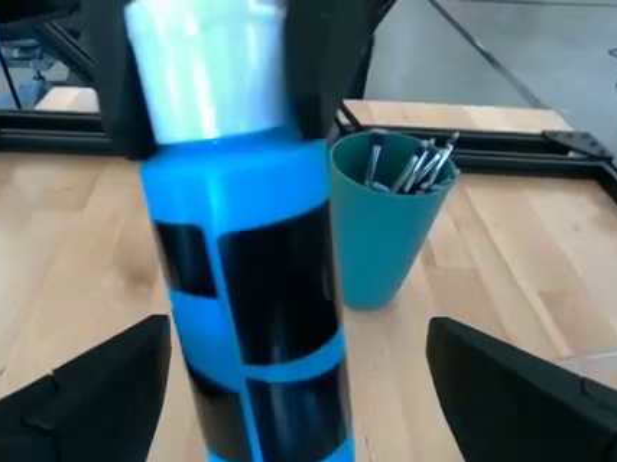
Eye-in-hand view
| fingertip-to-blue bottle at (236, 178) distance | 5.1 centimeters |
